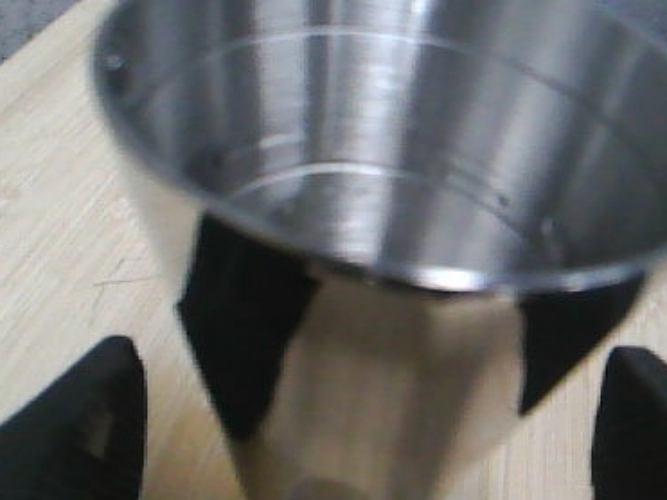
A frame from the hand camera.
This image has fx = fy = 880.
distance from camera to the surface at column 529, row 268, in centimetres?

8.3 cm

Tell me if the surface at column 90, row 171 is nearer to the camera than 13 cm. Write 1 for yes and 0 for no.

0

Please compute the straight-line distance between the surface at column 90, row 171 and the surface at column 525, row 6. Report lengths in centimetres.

17.2 cm

